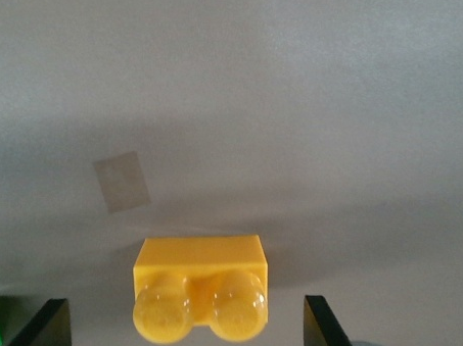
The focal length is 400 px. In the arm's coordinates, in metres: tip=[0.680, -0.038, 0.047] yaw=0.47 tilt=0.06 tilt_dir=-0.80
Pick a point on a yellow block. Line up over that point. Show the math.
Yellow block: at (206, 281)
Spot straight below the gripper: (189, 296)
Gap right in the image ≈ 0.008 m
Gap up in the image ≈ 0.002 m
Image right, in the arm's axes = (cos(yaw), sin(yaw)) = (cos(0.47), sin(0.47)) = (0.892, 0.453)
Image up, in the arm's axes = (-sin(yaw), cos(yaw)) = (-0.453, 0.892)
Move = gap right · image right + gap up · image up = 0.008 · (0.892, 0.453) + 0.002 · (-0.453, 0.892) = (0.006, 0.005) m
Goal = tip + move = (0.680, -0.038) + (0.006, 0.005) = (0.686, -0.033) m
Distance to move = √(0.006² + 0.005²) = 0.008 m
Lined up to begin with (within 0.02 m)? 0.008 < 0.02, so yes
